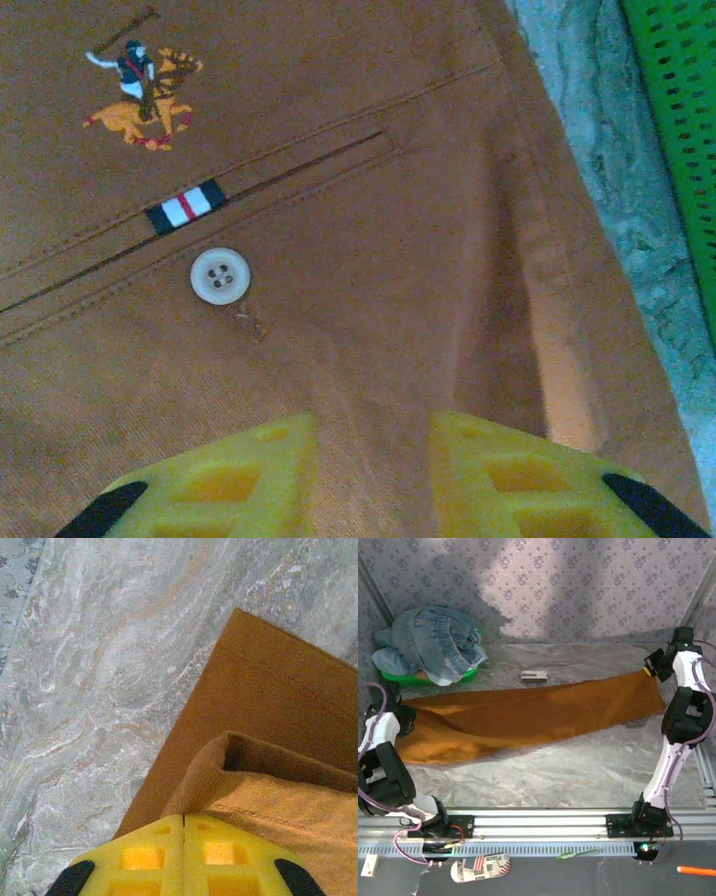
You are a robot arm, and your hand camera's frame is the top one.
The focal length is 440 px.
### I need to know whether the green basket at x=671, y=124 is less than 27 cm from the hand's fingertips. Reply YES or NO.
YES

